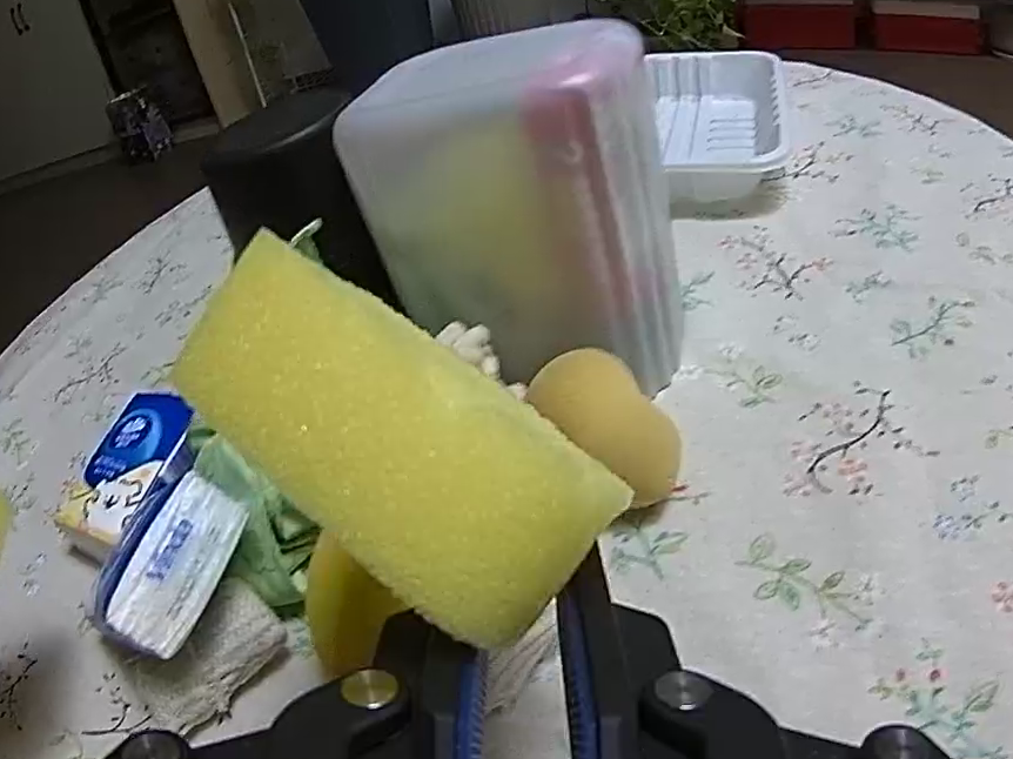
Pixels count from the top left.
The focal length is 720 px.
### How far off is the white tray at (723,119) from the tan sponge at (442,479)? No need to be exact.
Around 17 in

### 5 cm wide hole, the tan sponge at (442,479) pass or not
Yes

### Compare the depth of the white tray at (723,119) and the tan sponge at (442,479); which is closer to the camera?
The tan sponge

